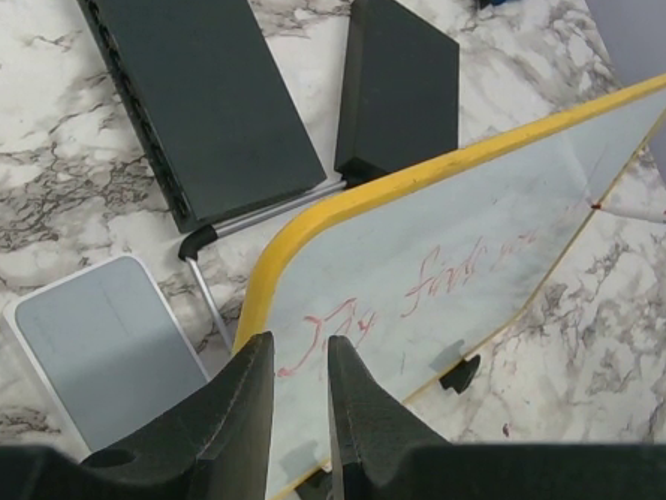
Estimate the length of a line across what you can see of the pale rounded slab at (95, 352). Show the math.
True span ≈ 7.2 cm
Edges: (35, 388), (170, 309)
Apparent span = √((170 - 35)² + (388 - 309)²) = 156 px
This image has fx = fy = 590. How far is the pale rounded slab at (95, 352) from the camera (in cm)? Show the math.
Depth = focal length · true span / apparent span = 590 · 7.2 / 156 = 27.2 cm
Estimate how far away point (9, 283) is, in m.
0.278
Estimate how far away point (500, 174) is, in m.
0.207
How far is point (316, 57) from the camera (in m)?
0.434
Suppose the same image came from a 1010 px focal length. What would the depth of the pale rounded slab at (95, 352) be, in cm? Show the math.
Depth = focal length · true span / apparent span = 1010 · 7.2 / 156 = 46.6 cm
